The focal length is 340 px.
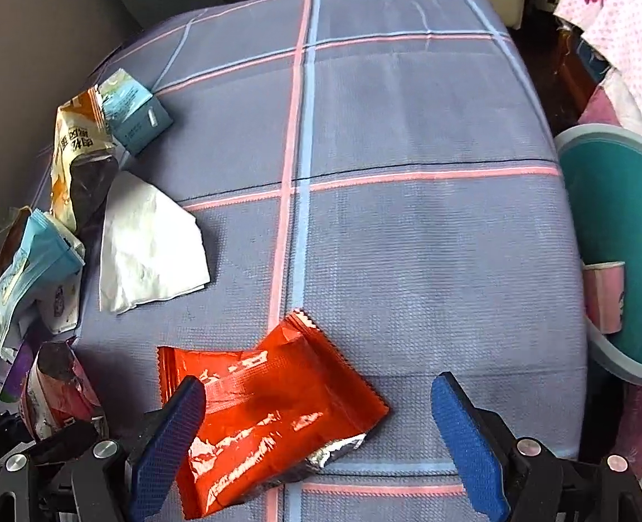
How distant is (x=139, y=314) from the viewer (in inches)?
7.60

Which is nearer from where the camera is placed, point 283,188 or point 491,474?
point 491,474

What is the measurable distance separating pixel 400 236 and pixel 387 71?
139 mm

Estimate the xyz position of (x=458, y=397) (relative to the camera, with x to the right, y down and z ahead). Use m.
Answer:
(0.043, 0.042, 0.094)

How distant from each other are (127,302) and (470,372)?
20.3cm

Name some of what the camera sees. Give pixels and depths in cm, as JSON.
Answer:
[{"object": "tablecloth", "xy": [408, 265], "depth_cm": 16.3}]

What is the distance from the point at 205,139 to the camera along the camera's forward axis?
241mm

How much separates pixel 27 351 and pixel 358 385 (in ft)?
0.907

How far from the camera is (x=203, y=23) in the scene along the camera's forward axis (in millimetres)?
350

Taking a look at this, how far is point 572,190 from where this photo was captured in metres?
0.290

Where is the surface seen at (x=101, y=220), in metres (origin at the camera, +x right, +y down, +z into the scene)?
(-0.181, -0.038, 0.242)

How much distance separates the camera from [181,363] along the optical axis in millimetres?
145

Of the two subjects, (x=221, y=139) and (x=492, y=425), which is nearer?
(x=492, y=425)

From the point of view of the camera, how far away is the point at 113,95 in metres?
0.261

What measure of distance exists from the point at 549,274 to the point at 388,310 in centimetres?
8.5

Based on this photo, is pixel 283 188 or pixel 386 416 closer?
pixel 386 416

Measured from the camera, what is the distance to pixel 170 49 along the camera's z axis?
13.41 inches

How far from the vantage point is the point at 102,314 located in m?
0.202
